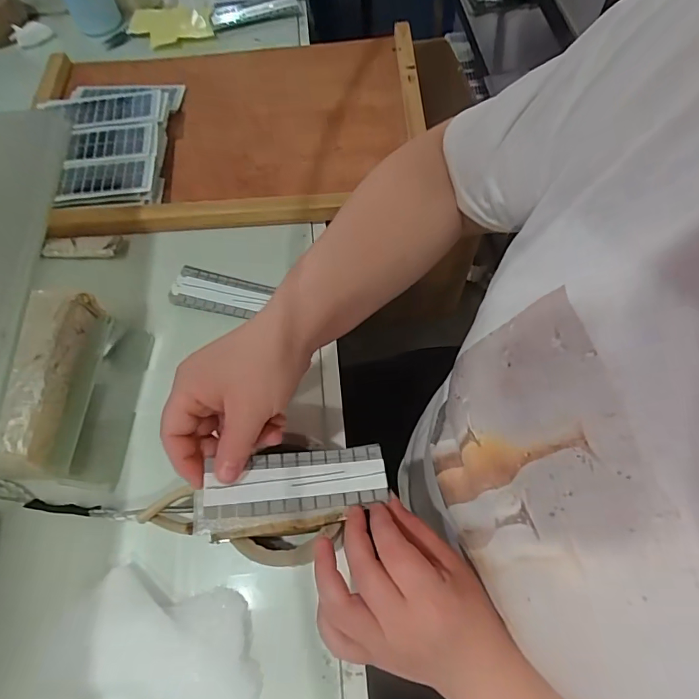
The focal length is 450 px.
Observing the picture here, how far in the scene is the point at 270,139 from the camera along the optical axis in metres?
0.534

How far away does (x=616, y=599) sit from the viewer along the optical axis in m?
0.206

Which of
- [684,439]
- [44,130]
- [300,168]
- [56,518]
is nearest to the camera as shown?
[684,439]

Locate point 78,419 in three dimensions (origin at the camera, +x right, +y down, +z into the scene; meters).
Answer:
(-0.222, 0.057, 0.367)

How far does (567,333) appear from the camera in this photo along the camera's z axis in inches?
9.51

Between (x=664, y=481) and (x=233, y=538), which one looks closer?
(x=664, y=481)

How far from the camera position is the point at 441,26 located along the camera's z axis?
161.7 cm

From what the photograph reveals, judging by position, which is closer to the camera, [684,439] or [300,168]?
[684,439]

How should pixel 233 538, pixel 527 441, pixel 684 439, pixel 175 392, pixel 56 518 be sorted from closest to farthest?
pixel 684 439
pixel 527 441
pixel 175 392
pixel 233 538
pixel 56 518

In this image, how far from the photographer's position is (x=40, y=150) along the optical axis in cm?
42.9

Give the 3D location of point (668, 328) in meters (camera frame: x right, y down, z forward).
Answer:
(0.140, -0.009, 0.197)

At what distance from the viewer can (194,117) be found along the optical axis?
1.839 ft

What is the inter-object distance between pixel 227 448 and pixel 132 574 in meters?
0.148

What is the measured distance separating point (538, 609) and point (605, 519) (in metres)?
0.070

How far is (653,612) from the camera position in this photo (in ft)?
0.633

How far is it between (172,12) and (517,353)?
0.720 meters

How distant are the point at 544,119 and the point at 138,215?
401 millimetres

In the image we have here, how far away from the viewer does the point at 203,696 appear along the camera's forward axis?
0.306m

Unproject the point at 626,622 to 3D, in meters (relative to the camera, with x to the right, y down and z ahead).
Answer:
(0.126, 0.125, 0.204)

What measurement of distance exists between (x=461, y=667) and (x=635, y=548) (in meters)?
0.134

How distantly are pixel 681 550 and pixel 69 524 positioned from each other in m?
0.401

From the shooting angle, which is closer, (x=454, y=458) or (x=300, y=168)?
(x=454, y=458)

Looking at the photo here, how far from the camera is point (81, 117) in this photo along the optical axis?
51.3cm
